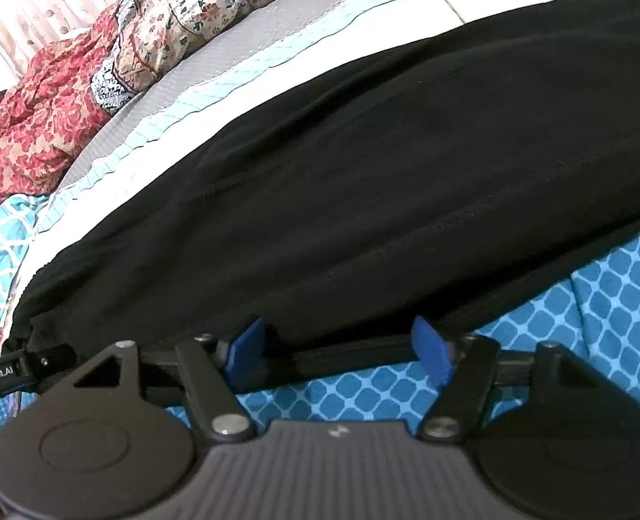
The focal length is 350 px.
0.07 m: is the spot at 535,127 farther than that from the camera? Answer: Yes
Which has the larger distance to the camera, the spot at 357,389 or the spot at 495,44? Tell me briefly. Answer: The spot at 495,44 is farther.
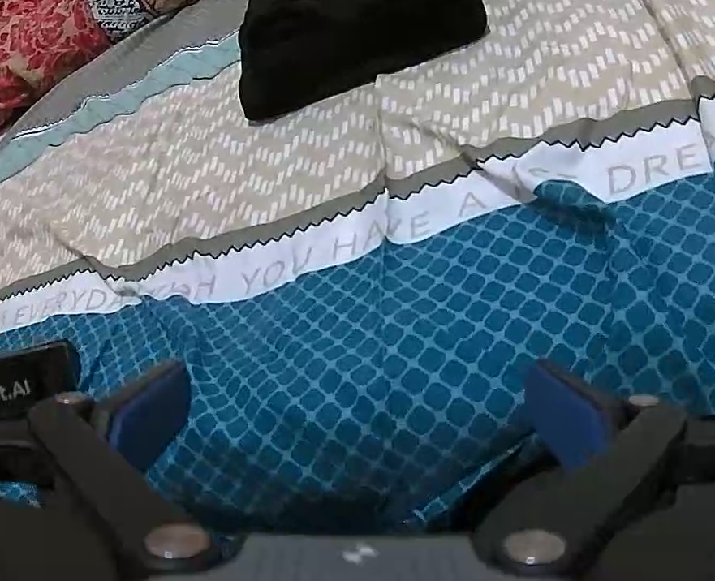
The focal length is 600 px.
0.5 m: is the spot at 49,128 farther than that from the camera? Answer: Yes
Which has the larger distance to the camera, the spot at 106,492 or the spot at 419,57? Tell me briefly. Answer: The spot at 419,57 is farther.
